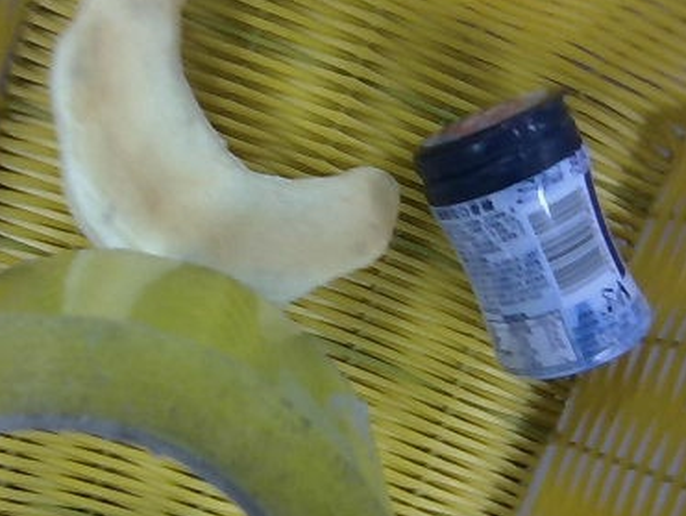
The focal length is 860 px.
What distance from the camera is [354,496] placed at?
0.399 ft

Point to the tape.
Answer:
(111,448)

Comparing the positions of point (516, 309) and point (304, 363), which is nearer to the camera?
point (304, 363)

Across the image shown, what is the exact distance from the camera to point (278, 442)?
0.12 metres

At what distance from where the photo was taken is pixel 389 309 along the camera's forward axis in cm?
30.3

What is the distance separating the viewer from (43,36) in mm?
269

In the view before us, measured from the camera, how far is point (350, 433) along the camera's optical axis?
14.0cm

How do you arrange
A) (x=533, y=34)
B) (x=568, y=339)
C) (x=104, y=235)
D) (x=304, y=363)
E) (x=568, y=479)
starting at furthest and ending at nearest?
(x=568, y=479) > (x=533, y=34) > (x=568, y=339) > (x=104, y=235) > (x=304, y=363)

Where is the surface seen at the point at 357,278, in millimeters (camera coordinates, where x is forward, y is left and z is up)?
(299, -5, -7)

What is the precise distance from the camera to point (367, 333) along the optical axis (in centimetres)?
30.4

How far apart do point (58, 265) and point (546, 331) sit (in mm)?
159

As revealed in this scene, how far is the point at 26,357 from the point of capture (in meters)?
0.11

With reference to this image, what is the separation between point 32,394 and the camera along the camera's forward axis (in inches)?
4.50

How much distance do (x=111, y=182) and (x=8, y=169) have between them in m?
0.06

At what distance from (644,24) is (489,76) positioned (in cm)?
5.0

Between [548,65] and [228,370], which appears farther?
[548,65]

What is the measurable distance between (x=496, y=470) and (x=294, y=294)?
0.374 feet

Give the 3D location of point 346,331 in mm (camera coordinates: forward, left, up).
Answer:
(301, -1, -26)
